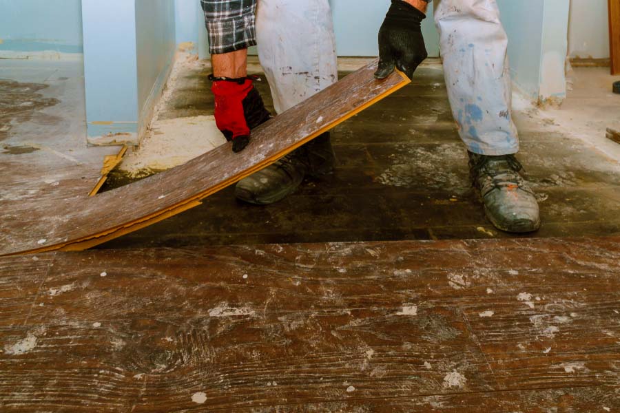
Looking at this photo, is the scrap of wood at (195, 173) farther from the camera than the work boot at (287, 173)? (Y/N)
N

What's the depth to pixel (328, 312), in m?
1.779 metres.

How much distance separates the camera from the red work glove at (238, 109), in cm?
Its depth is about 214.7 centimetres.

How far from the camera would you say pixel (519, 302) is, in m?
Looks like 1.806 metres.

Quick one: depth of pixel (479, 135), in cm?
Roughly 228.8 centimetres from the viewpoint.

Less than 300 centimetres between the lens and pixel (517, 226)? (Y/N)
Y

